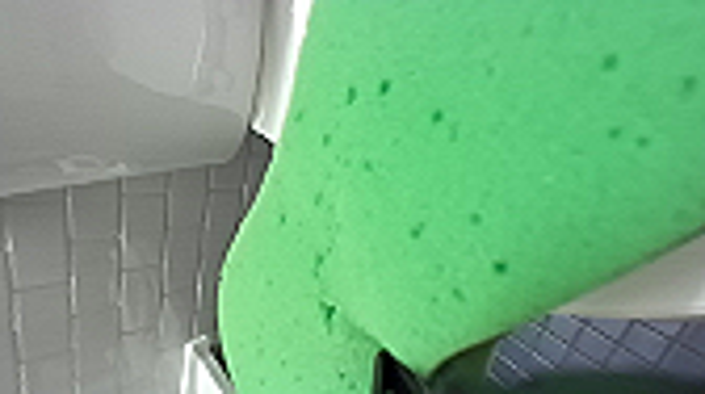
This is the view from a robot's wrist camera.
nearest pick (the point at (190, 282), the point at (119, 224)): point at (119, 224)
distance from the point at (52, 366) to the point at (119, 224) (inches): 12.5
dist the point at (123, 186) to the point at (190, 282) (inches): 11.1
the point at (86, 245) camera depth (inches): 25.9
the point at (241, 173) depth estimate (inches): 31.6
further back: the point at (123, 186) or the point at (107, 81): point at (123, 186)
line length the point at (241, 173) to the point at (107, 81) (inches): 15.5
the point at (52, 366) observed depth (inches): 27.8
